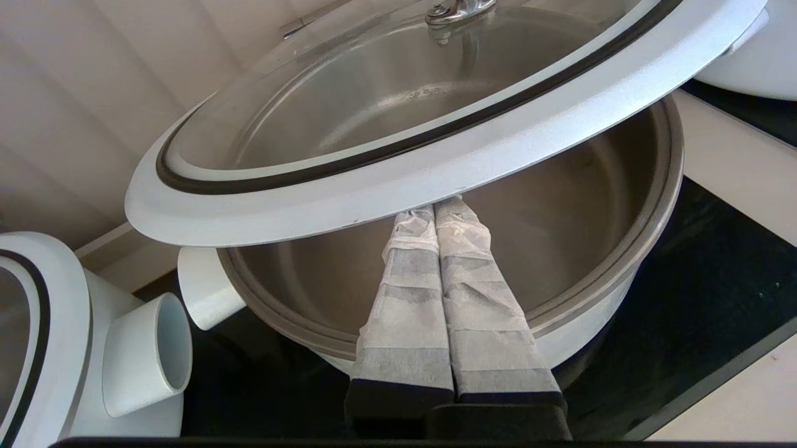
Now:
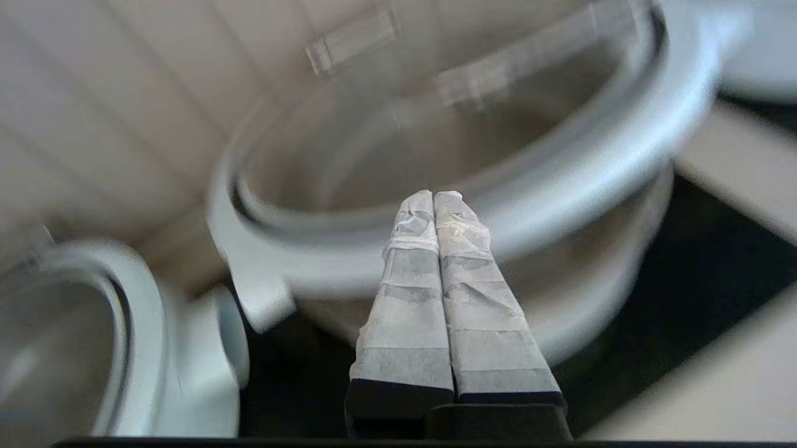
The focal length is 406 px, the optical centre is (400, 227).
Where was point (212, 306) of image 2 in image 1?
[151, 307]
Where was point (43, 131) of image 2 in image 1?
out of view
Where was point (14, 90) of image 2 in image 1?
out of view
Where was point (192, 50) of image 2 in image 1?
[154, 21]
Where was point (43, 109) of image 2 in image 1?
out of view
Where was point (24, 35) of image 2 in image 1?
out of view
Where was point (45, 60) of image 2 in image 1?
out of view
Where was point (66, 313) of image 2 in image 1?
out of view
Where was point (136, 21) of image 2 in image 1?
out of view
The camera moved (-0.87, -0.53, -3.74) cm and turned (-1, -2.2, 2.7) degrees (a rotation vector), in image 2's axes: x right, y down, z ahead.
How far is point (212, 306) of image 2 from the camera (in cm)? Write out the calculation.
Same point in image 1: (151, 307)
Lens distortion: small
Corrected for the turn = (151, 307) rotated by (1, 2.2, -2.7) degrees = (177, 309)
Shift in x = 177 - 212 = -35 px
Pixels from centre = 177 - 400 = -223 px
Depth = (focal length * move right - pixels from centre * move ahead) / shift = (406 * (-0.87) - (-223) * (-3.74)) / (-35) = (-353.22 - 834.02) / (-35) = -1187.24 / (-35) = 33.9 cm
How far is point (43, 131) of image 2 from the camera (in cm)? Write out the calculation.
Same point in image 1: out of view, so can't triangulate
Estimated depth: about 40.2 cm
